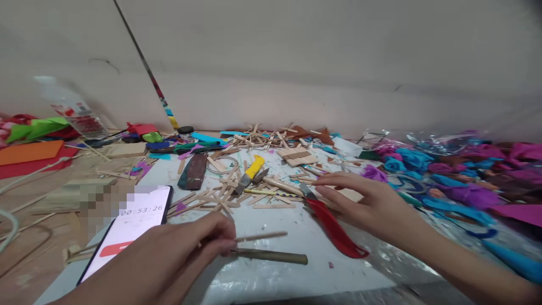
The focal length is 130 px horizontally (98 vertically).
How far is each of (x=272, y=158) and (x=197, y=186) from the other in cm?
24.0

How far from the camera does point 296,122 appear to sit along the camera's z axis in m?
0.66

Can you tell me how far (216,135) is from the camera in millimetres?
531

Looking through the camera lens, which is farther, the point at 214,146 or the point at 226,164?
the point at 214,146

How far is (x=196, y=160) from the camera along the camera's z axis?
13.63 inches

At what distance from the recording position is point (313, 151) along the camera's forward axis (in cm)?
50.9

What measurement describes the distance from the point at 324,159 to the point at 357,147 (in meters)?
0.18

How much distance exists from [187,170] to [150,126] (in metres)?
0.27

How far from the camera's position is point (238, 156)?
1.345ft

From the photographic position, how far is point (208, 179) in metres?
0.31

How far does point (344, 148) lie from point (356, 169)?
0.425 feet

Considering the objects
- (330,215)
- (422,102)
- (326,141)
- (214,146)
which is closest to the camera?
(330,215)

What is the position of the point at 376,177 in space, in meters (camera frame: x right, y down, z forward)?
(0.251, 0.081, 0.369)

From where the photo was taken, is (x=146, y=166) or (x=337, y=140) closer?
(x=146, y=166)

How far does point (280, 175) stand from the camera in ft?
1.23

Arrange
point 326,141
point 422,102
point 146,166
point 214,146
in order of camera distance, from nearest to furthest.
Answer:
point 146,166, point 214,146, point 326,141, point 422,102

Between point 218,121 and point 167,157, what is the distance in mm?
315

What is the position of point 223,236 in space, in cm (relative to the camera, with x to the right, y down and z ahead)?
(-5.3, 12.4, 14.4)

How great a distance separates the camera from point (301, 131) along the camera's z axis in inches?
21.69

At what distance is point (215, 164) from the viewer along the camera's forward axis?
351 millimetres

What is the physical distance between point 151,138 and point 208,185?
289 mm

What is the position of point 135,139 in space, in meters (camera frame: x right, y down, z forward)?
(-0.470, -0.062, 0.395)

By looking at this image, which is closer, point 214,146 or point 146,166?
point 146,166
